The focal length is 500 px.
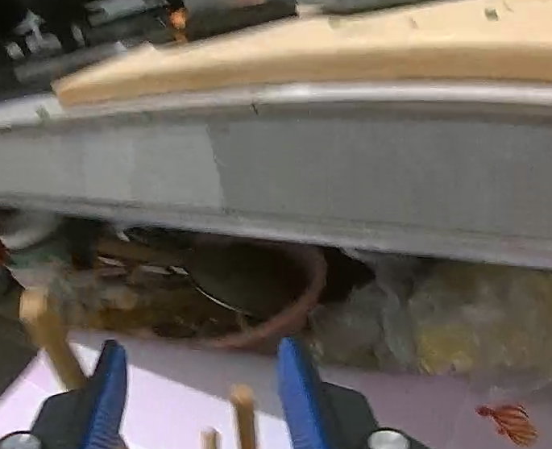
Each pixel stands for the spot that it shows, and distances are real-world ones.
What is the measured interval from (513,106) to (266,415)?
1.149 feet

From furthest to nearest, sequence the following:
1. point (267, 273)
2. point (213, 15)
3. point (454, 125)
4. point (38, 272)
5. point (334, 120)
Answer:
point (38, 272) → point (267, 273) → point (213, 15) → point (334, 120) → point (454, 125)

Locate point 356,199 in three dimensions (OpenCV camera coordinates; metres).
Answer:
(0.041, -0.013, 0.250)

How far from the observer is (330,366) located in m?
0.482

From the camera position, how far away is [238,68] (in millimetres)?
257

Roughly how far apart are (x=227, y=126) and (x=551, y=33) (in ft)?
0.593

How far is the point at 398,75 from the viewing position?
0.222m

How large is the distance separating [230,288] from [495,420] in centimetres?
38.4

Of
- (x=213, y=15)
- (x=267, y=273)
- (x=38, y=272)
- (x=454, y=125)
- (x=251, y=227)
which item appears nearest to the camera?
(x=454, y=125)

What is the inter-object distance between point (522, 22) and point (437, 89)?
3.41 inches

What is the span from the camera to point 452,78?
21.2 centimetres

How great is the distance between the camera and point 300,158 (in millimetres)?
253

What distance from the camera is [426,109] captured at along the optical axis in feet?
0.691

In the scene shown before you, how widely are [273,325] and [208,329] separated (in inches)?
3.65

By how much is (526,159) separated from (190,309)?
51.2 cm

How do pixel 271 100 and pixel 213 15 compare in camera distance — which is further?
pixel 213 15

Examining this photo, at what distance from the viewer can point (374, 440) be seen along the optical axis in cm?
8.3

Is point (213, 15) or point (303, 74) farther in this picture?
point (213, 15)

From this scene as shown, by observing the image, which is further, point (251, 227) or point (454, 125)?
point (251, 227)

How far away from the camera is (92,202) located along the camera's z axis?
1.163 feet

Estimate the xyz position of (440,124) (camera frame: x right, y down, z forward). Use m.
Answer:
(0.075, -0.044, 0.211)

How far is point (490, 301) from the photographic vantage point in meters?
0.408

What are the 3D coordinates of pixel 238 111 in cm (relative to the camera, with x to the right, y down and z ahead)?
(-1.9, -5.9, 25.6)
